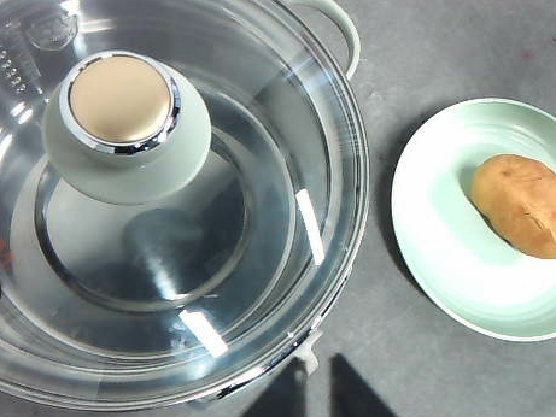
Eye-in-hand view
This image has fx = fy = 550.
- what depth is point 525,209 at
Tell me briefly.
- It's roughly 413 mm from the lens.
- how far away is point 369,109 from the camera in this shot
Tell me briefly.
- Looks like 472 mm.
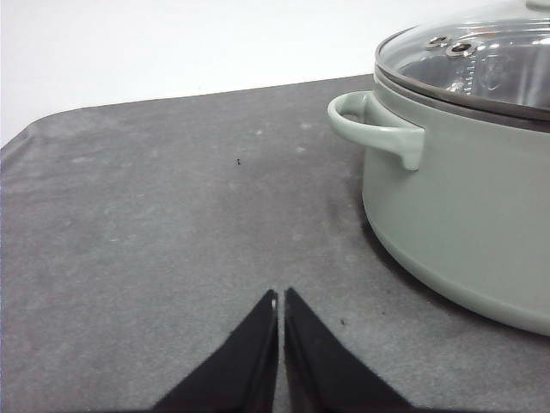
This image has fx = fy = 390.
- what depth is point 327,80 at
Tell me briefly.
- It's roughly 728 mm from the lens.
- how far away is point 46,113 from the camera in this shot
Tell me briefly.
- Looks like 715 mm.
